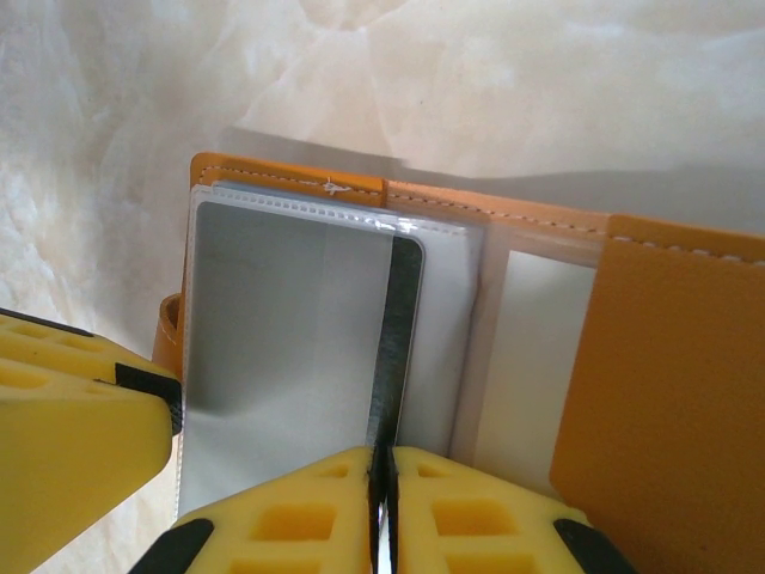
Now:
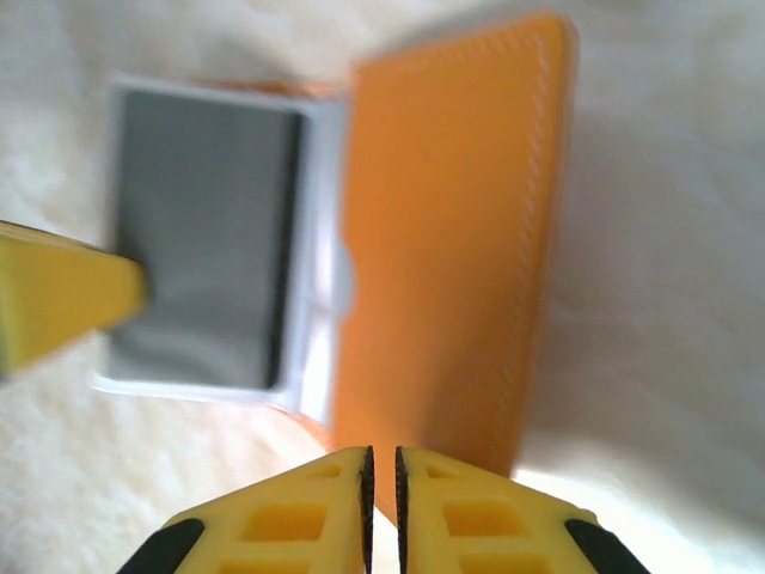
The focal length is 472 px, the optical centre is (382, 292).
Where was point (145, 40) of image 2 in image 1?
[163, 55]
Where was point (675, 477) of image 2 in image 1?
out of view
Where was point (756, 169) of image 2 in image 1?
out of view
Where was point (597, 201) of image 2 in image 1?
out of view
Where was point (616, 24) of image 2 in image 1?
out of view
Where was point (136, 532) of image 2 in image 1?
out of view
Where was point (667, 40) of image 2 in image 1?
out of view
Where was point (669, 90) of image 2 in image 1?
out of view
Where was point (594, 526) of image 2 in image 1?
on the gripper
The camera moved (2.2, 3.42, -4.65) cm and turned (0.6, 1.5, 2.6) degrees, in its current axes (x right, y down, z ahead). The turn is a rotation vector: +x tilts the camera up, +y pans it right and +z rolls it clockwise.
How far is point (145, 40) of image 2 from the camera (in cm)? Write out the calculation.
Match in image 1: (163, 55)
Lens distortion: small
With the camera's turn undone = (163, 55) rotated by (-0.6, -1.5, -2.6) degrees = (138, 69)
Shift in y = 69 - 40 = 29 px
Pixels from centre = 69 - 292 = -223 px
Depth = (focal length · move down - pixels from centre · move ahead) / shift = (472 · 3.42 - (-223) · (-4.65)) / 29 = (1614.24 - 1036.95) / 29 = 577.29 / 29 = 19.9 cm
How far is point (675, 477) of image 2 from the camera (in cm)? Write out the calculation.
Match in image 1: out of view, so can't triangulate
Depth by eye ≈ 9.4 cm
